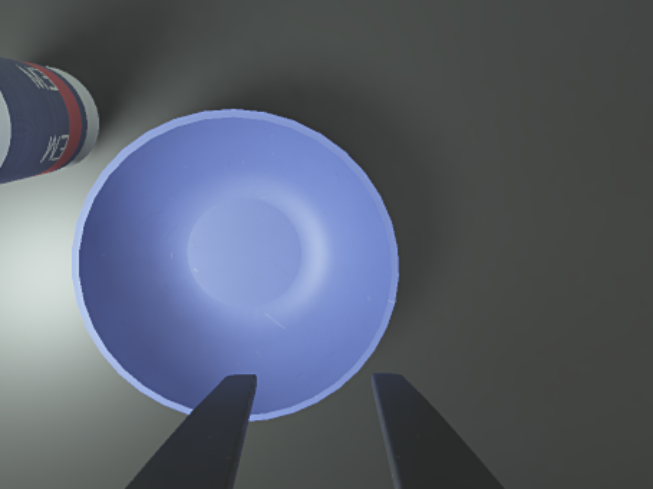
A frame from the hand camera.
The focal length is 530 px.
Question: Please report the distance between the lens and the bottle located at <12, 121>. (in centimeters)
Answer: 16.7 cm

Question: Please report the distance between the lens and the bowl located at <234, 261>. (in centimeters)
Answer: 26.1 cm

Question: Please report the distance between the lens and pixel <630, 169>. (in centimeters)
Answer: 26.9 cm

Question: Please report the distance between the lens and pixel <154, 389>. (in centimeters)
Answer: 23.5 cm

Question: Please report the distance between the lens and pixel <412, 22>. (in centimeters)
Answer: 24.5 cm

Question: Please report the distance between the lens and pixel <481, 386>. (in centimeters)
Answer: 29.1 cm

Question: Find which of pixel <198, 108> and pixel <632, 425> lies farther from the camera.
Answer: pixel <632, 425>

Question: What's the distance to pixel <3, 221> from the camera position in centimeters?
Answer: 25.3 cm

